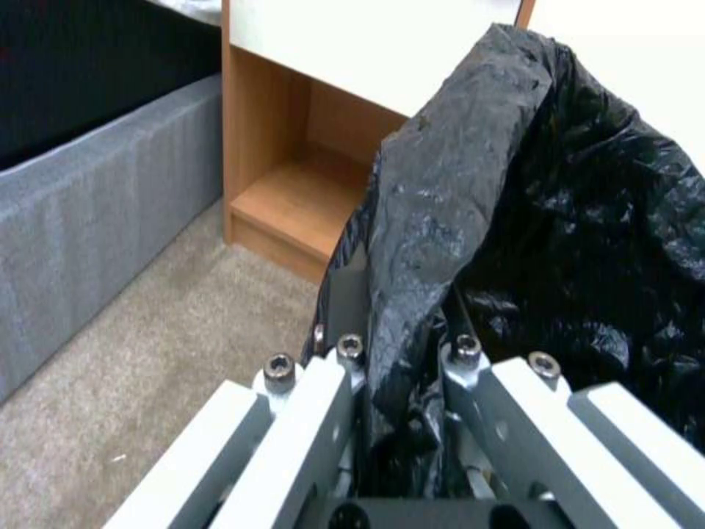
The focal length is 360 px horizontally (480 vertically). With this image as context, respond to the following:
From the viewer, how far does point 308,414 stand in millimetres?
77

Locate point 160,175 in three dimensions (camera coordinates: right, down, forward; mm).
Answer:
(-298, -103, 561)

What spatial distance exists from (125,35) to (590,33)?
566mm

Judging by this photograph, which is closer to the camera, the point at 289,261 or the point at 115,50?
the point at 115,50

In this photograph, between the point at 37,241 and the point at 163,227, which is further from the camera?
the point at 163,227

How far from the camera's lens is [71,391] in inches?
17.41

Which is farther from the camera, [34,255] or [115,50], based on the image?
[115,50]

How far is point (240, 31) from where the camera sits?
0.495 m

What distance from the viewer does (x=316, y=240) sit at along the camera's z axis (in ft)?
2.029

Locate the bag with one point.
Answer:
(558, 221)

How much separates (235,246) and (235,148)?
141 millimetres

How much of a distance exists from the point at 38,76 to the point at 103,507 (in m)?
0.358

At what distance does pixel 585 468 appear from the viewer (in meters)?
0.061

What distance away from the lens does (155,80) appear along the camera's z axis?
21.50 inches

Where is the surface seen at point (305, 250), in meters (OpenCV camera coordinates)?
(-0.077, -0.016, 0.615)

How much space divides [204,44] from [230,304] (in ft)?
1.108

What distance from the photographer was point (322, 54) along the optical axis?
1.530 ft

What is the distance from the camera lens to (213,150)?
2.216ft
